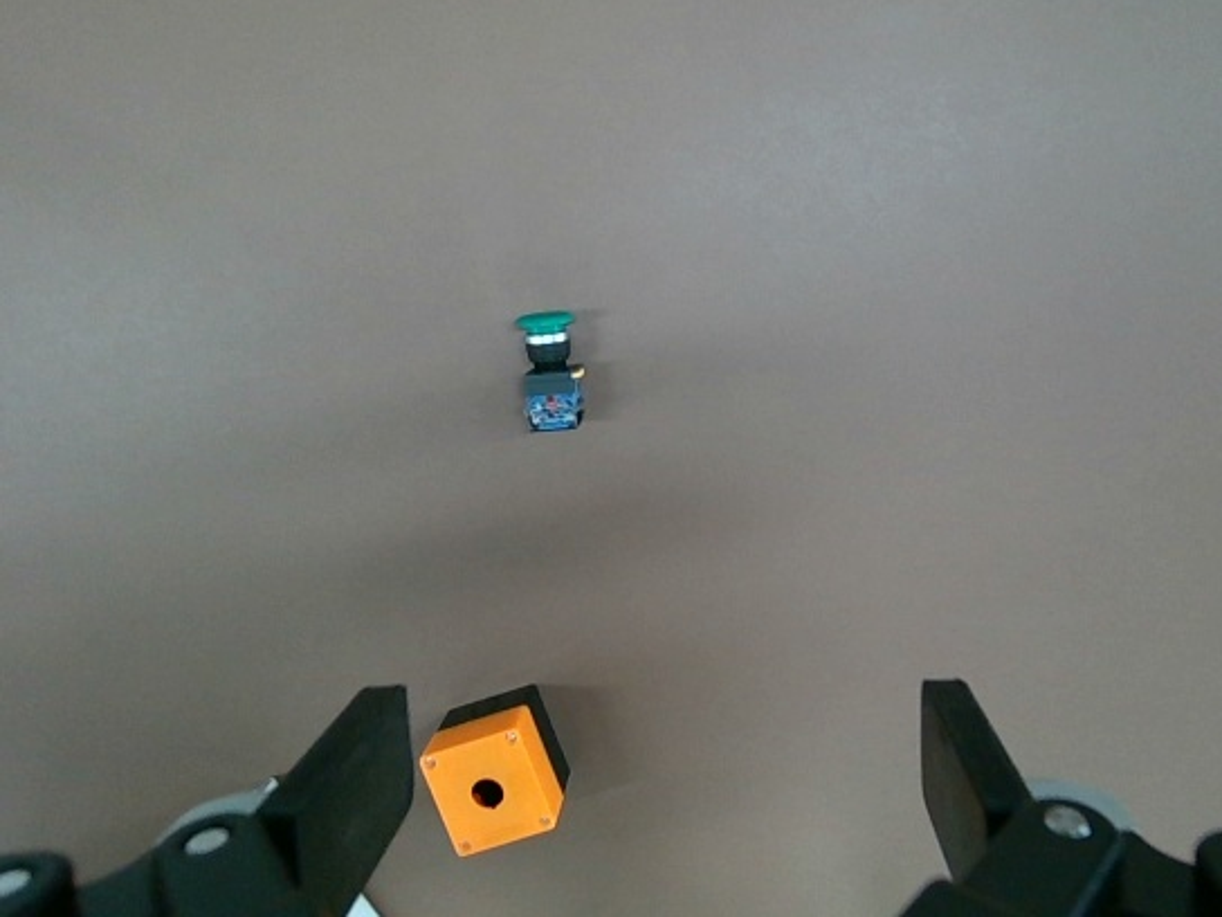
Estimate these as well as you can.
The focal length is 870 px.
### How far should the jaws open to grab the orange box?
~8.9cm

